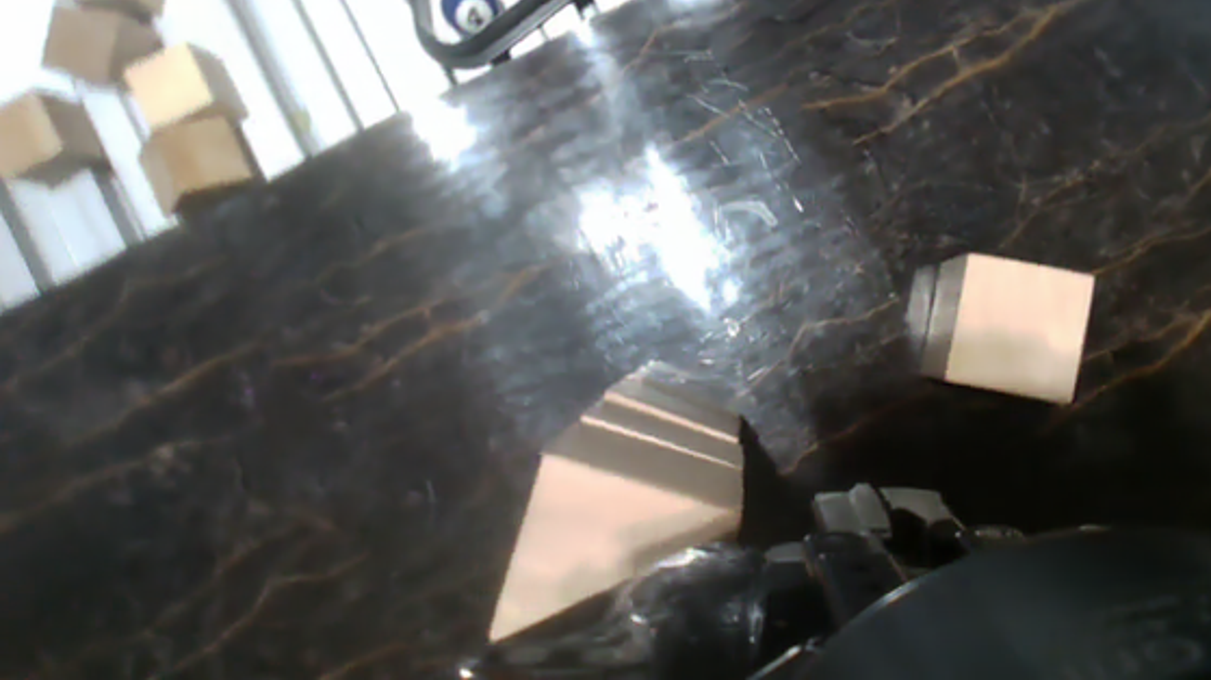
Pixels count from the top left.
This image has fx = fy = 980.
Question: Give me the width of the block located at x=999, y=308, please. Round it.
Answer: 5 centimeters

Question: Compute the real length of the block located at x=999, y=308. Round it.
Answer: 8 centimeters

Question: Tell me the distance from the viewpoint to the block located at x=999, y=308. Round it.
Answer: 38 centimeters

